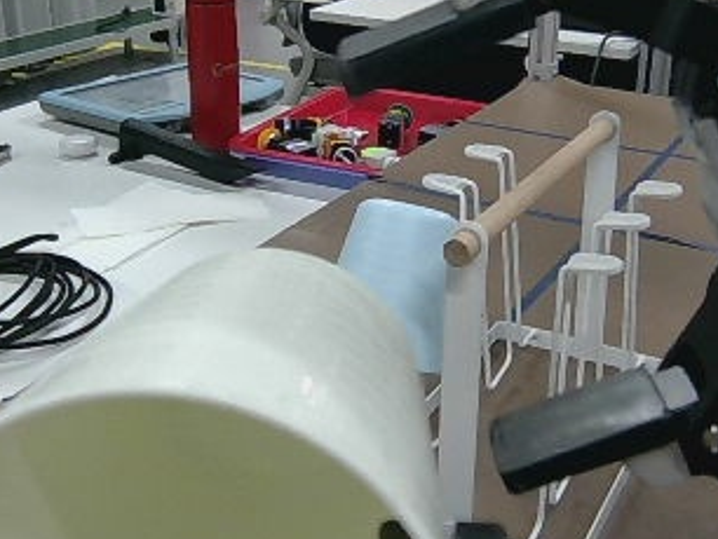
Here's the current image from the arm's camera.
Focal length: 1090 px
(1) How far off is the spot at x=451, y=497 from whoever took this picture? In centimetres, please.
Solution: Roughly 55.2 centimetres.
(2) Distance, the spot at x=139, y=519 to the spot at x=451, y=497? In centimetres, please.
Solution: Roughly 36.3 centimetres.
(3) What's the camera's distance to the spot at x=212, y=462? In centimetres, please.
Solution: Roughly 21.3 centimetres.
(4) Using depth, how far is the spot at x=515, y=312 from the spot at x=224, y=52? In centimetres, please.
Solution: Roughly 68.3 centimetres.
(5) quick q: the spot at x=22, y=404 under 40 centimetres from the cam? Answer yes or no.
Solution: Yes.
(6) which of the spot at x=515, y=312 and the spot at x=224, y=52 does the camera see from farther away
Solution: The spot at x=224, y=52.
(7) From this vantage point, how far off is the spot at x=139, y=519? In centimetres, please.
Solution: Roughly 20.7 centimetres.
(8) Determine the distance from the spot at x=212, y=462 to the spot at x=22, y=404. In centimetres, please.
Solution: Roughly 5.9 centimetres.
